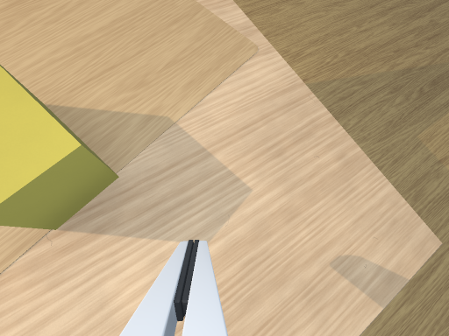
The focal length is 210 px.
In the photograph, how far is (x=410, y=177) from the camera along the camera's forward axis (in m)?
1.14

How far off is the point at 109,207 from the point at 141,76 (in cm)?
14.0

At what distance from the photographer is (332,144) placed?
224 millimetres

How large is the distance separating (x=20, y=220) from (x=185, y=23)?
0.26m

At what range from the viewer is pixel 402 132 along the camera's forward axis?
4.083ft

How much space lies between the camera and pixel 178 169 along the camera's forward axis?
19.1 cm

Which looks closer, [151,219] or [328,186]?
[151,219]

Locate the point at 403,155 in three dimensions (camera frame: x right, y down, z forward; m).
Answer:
(1.037, -0.073, 1.186)

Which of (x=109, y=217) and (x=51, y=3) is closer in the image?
(x=109, y=217)

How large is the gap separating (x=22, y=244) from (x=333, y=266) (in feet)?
0.82

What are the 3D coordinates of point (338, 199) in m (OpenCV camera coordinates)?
(0.112, 0.031, 0.203)

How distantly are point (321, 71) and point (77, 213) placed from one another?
152.6 centimetres

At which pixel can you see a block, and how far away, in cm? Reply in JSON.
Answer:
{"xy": [42, 163], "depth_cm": 11.4}

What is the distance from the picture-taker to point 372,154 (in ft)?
3.80

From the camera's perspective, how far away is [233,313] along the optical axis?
0.520 ft

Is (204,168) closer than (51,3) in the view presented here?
Yes

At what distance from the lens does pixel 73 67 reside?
211 millimetres

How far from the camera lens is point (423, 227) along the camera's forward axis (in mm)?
205
